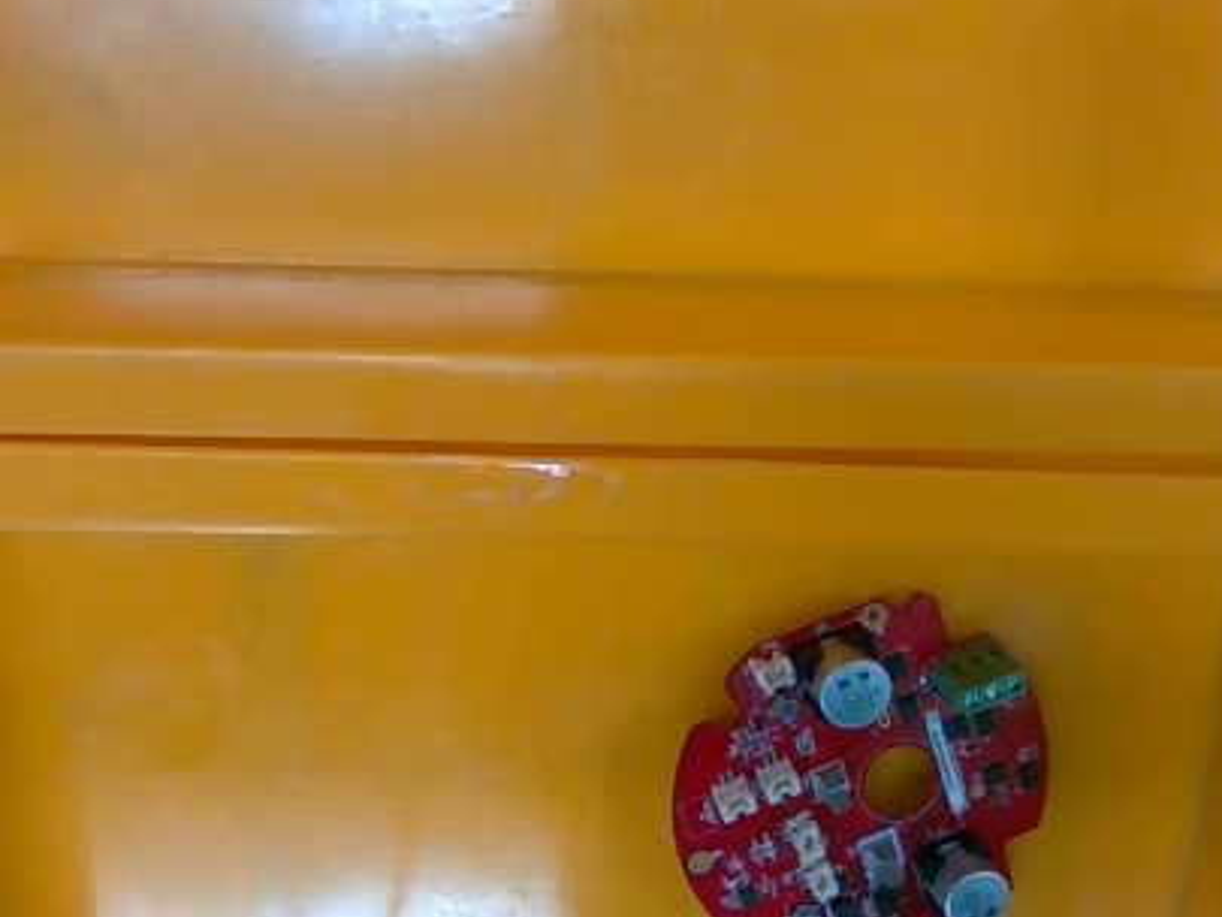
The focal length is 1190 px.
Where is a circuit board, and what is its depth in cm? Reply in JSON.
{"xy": [782, 821], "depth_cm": 27.1}
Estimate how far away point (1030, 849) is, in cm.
29.3
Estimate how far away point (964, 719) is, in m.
0.275
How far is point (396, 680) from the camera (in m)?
0.271
